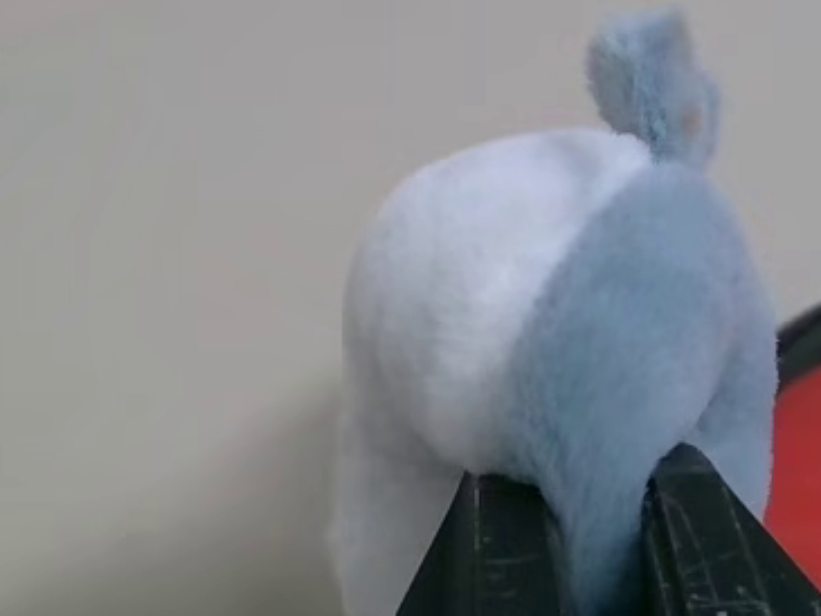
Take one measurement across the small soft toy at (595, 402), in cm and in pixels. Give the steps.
Actual size ≈ 5.1 cm
Edge pixels: (344, 370), (770, 425)
Apparent size = √((770 − 344)² + (425 − 370)²) = 430 px
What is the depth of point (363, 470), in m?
0.11
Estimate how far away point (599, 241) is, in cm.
8.5
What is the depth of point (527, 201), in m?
0.09
